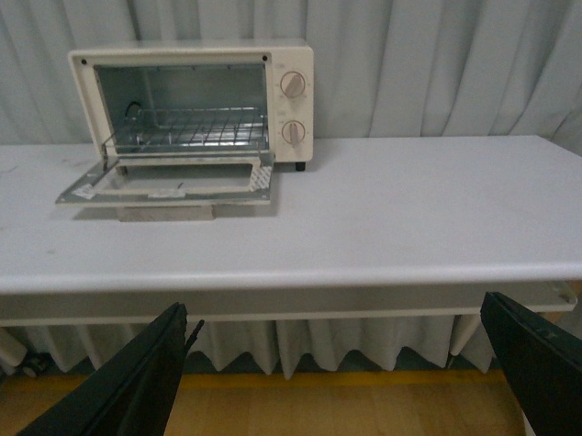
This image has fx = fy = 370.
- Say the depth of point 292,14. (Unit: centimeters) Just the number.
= 64.7
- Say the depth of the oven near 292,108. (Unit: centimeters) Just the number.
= 58.8
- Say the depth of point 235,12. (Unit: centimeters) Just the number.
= 63.9
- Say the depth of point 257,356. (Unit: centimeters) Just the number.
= 99.0
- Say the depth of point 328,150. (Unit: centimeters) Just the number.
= 72.4
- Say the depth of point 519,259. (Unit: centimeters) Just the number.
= 43.3
